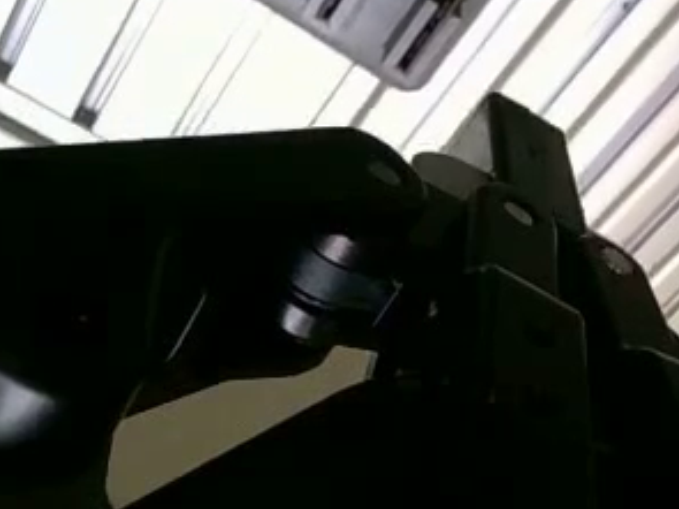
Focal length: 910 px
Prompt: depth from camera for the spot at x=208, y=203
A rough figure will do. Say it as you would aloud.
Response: ninety-five millimetres

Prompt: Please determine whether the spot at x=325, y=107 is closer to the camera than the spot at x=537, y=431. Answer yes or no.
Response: no

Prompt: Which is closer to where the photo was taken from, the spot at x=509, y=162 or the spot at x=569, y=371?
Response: the spot at x=569, y=371

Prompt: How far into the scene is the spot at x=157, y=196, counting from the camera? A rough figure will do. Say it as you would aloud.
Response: ninety-three millimetres

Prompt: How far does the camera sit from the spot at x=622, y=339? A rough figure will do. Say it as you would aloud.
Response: one hundred four millimetres

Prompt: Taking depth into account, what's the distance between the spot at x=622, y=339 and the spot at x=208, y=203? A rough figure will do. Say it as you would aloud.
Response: forty-nine millimetres

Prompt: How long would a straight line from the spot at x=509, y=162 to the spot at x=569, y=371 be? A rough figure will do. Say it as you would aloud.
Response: fifty-six millimetres

